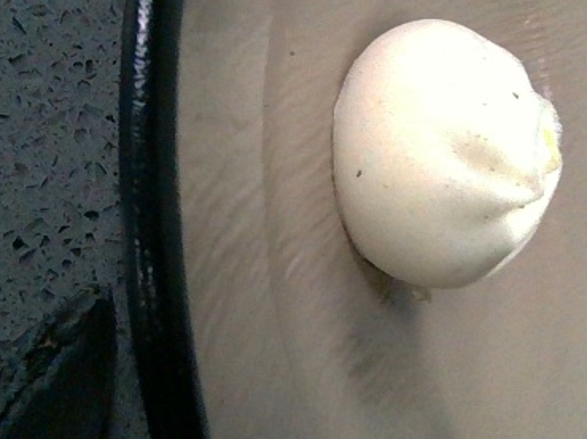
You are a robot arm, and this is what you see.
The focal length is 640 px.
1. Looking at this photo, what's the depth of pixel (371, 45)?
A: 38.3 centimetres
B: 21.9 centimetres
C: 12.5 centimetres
C
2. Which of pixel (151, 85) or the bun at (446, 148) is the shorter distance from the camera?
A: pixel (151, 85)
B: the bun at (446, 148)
A
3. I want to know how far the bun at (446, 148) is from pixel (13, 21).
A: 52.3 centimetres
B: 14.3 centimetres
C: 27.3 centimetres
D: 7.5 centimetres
D
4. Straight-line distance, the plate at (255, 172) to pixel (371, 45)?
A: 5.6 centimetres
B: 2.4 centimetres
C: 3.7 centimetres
A
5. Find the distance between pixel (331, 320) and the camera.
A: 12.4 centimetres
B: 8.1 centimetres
A
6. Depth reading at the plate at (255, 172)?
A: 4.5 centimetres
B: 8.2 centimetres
B
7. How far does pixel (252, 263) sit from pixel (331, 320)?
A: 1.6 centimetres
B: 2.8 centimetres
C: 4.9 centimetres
C
